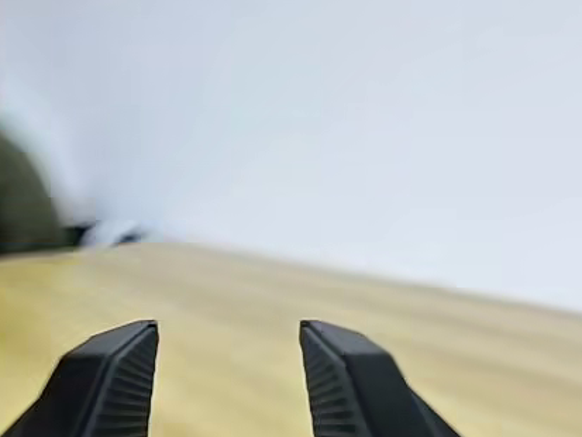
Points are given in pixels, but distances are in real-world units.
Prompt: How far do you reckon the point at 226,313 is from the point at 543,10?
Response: 52.5 centimetres

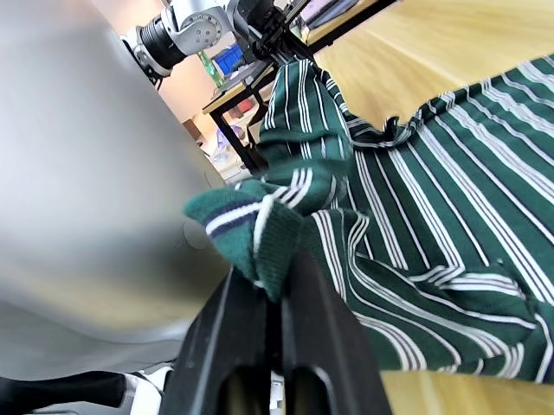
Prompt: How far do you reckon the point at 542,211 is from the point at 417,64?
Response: 34.3 centimetres

